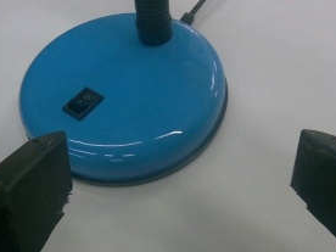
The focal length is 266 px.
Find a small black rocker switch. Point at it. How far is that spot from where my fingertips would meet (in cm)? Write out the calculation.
Where the fingertips would meet: pixel (183, 161), depth ≈ 11.2 cm
Small black rocker switch: pixel (84, 102), depth ≈ 15.9 cm
Ahead = object depth - fingertip depth = 15.9 - 11.2 = 4.7 cm
Right of the fingertips ≈ -5.6 cm
Down from the fingertips ≈ -3.2 cm
Total distance = √(ahead² + right² + down²) = √(4.7² + (-5.6)² + (-3.2)²) = 8.0 cm
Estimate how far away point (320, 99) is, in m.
0.182
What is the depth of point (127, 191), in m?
0.156
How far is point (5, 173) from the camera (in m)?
0.069
